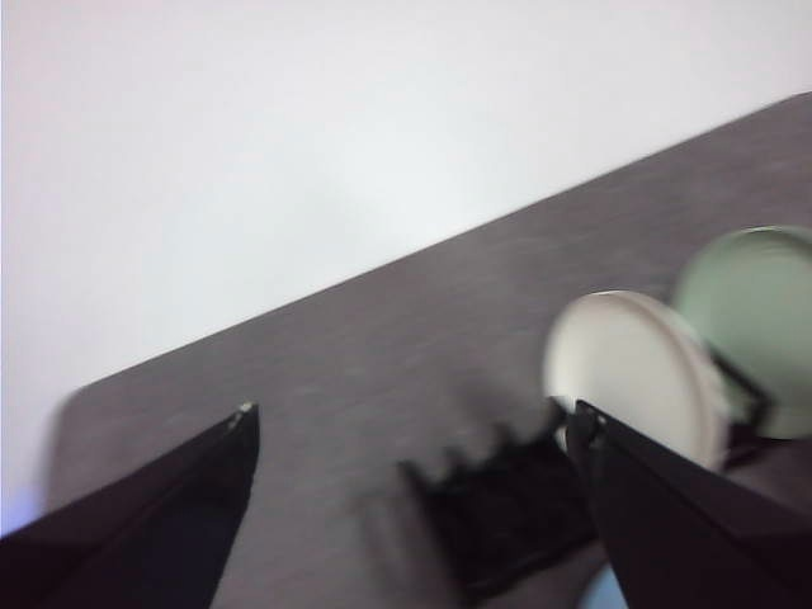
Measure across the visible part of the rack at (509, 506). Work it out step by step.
Physical size ~ 12.8 cm
Opposite edges: (483, 460), (536, 572)
Apparent size = sqrt((536 - 483)**2 + (572 - 460)**2) = 124 px
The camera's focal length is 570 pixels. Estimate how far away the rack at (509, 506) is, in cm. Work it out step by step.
Distance = focal length * physical size / apparent size = 570 * 12.8 / 124 = 58.8 cm
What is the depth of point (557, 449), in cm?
60.9
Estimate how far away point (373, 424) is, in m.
0.712
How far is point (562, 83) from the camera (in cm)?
85.7
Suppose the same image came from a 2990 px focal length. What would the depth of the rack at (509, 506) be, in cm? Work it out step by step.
Distance = focal length * physical size / apparent size = 2990 * 12.8 / 124 = 308.6 cm
